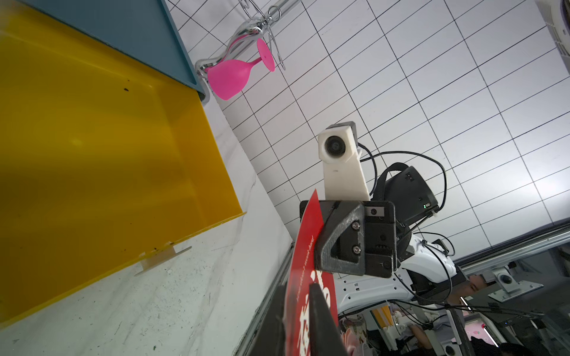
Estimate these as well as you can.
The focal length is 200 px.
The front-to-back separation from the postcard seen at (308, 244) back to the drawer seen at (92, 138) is 0.041 m.
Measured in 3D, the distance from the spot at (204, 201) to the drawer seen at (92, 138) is 0.118 m.
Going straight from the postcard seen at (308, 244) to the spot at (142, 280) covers 0.305 m.
